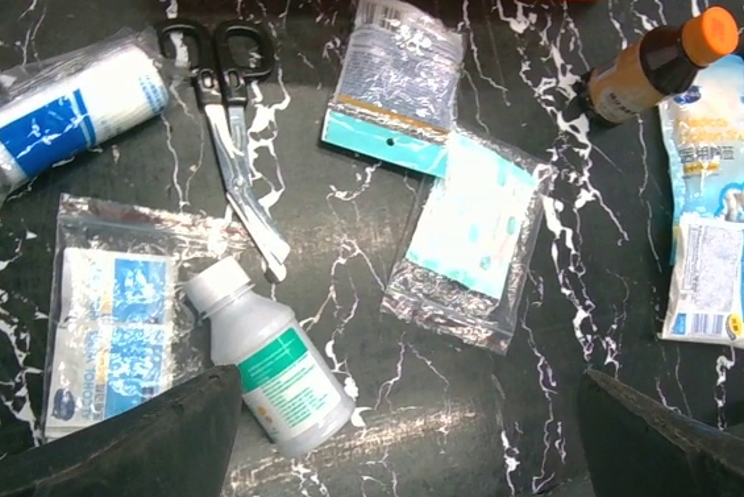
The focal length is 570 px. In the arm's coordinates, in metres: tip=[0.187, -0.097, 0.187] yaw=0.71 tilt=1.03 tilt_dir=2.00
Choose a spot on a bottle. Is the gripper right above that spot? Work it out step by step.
Bottle: at (299, 402)
Going straight down, the gripper lands at: (292, 372)
Gap right in the picture ≈ 0.003 m
Gap up in the picture ≈ -0.015 m
Picture right, in the arm's axes = (cos(yaw), sin(yaw)) = (cos(0.71), sin(0.71)) = (0.758, 0.652)
Picture up, in the arm's axes = (-sin(yaw), cos(yaw)) = (-0.652, 0.758)
Move = gap right · picture right + gap up · picture up = 0.003 · (0.758, 0.652) + (-0.015) · (-0.652, 0.758) = (0.012, -0.009) m
New position = tip + move = (0.187, -0.097) + (0.012, -0.009) = (0.199, -0.106) m
Length of the move = √(0.012² + (-0.009)²) = 0.015 m
Lined up (within 0.02 m)? 0.015 < 0.02, so yes
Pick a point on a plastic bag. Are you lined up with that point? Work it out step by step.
Plastic bag: at (58, 103)
Going straight down, the gripper lands at: (292, 372)
Gap right in the picture ≈ -0.104 m
Gap up in the picture ≈ 0.118 m
Picture right, in the arm's axes = (cos(yaw), sin(yaw)) = (cos(0.71), sin(0.71)) = (0.758, 0.652)
Picture up, in the arm's axes = (-sin(yaw), cos(yaw)) = (-0.652, 0.758)
Move = gap right · picture right + gap up · picture up = -0.104 · (0.758, 0.652) + 0.118 · (-0.652, 0.758) = (-0.156, 0.022) m
New position = tip + move = (0.187, -0.097) + (-0.156, 0.022) = (0.031, -0.075) m
Length of the move = √((-0.156)² + 0.022²) = 0.158 m
Lined up (within 0.02 m)? 0.158 ≥ 0.02, so no
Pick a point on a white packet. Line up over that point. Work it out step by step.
White packet: at (738, 257)
Going straight down, the gripper lands at: (292, 372)
Gap right in the picture ≈ 0.328 m
Gap up in the picture ≈ 0.082 m
Picture right, in the arm's axes = (cos(yaw), sin(yaw)) = (cos(0.71), sin(0.71)) = (0.758, 0.652)
Picture up, in the arm's axes = (-sin(yaw), cos(yaw)) = (-0.652, 0.758)
Move = gap right · picture right + gap up · picture up = 0.328 · (0.758, 0.652) + 0.082 · (-0.652, 0.758) = (0.195, 0.276) m
New position = tip + move = (0.187, -0.097) + (0.195, 0.276) = (0.382, 0.179) m
Length of the move = √(0.195² + 0.276²) = 0.338 m
Lined up already (within 0.02 m)? 0.338 ≥ 0.02, so no
